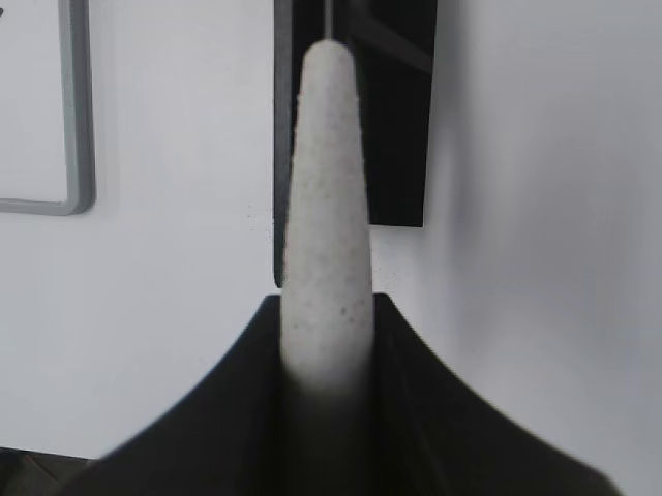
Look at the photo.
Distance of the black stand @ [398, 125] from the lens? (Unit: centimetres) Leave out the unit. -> 25.3
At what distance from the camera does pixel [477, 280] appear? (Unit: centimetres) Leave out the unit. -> 26.9
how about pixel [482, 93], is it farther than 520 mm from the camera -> no
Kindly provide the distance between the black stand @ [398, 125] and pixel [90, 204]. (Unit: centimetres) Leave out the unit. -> 17.5
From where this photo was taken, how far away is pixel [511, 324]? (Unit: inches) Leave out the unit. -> 10.7
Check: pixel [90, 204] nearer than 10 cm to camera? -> no
